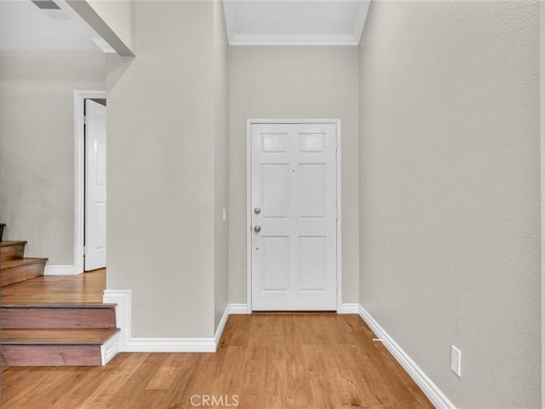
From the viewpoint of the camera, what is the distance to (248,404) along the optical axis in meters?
2.08

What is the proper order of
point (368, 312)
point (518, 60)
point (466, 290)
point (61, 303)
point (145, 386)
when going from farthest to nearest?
1. point (368, 312)
2. point (61, 303)
3. point (145, 386)
4. point (466, 290)
5. point (518, 60)

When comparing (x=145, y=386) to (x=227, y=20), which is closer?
(x=145, y=386)

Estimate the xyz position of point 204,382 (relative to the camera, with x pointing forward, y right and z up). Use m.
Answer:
(2.37, -0.42, -1.11)

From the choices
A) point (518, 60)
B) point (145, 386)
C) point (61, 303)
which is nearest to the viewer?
point (518, 60)

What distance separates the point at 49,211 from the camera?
4327 millimetres

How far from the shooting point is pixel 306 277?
4.08m

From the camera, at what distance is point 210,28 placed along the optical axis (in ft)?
9.66

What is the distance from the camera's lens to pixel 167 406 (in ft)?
6.81

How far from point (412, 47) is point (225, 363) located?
246 centimetres

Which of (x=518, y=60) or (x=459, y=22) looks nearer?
(x=518, y=60)

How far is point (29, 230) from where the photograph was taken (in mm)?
4304

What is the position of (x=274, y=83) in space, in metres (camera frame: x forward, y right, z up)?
(4.10, 0.02, 1.31)

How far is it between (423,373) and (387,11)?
2.59 m

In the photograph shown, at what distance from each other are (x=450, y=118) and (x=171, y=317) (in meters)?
2.35

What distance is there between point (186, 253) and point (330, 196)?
180cm

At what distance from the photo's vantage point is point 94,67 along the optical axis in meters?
4.34

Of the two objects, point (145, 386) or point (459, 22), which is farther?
point (145, 386)

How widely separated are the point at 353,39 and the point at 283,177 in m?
1.64

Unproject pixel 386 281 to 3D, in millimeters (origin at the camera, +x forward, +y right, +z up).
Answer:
(3014, 905, -612)

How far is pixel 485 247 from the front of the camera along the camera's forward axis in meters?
1.56

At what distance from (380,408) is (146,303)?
5.97 ft

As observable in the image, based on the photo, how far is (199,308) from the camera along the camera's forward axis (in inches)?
115
